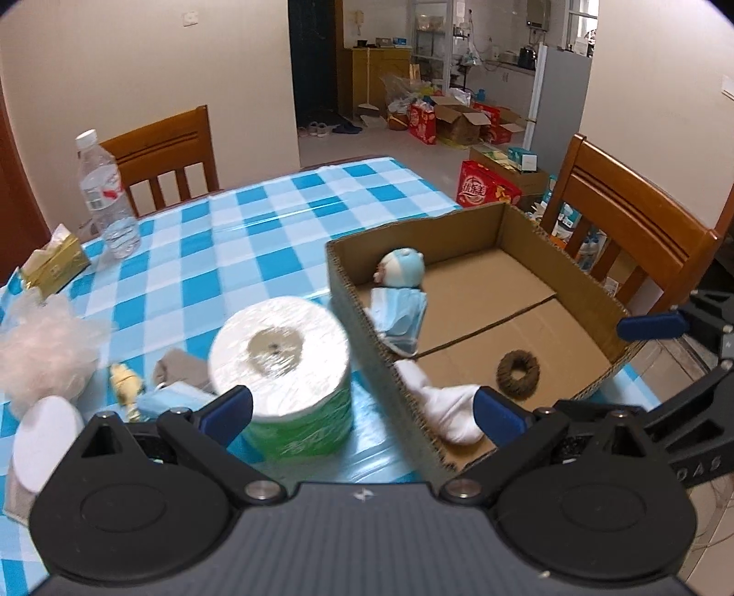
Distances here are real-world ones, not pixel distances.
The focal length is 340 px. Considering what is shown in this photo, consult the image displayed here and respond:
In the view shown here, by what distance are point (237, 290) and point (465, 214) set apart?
0.291 meters

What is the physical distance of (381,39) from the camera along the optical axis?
2.893 meters

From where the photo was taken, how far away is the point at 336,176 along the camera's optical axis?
619 mm

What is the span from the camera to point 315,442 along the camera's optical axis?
0.232 meters

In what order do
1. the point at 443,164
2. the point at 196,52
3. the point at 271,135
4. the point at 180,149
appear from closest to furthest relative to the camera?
the point at 180,149, the point at 196,52, the point at 271,135, the point at 443,164

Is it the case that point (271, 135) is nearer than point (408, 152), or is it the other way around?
point (271, 135)

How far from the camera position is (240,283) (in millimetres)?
409

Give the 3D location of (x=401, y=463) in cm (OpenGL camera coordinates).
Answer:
(3.0, -12.8, -25.9)

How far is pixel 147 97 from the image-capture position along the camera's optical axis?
1332 mm

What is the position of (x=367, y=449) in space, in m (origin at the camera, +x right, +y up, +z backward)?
(0.003, -0.118, -0.267)

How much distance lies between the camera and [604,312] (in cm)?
30.0

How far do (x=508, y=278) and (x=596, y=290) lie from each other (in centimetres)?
11.4

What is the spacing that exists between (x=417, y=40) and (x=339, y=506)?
447.0cm

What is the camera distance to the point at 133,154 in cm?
69.1

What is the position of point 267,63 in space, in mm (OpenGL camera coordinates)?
(-552, 1389, -1535)

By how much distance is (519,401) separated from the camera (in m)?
0.280

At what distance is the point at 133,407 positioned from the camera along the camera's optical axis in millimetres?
266

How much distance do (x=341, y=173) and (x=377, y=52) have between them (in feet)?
10.754

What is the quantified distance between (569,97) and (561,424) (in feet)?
7.139

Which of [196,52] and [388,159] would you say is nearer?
[388,159]

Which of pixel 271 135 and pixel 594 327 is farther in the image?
pixel 271 135

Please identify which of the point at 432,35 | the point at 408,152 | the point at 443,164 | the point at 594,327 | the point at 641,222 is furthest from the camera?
the point at 432,35

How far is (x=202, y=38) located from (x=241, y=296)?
1.829 metres
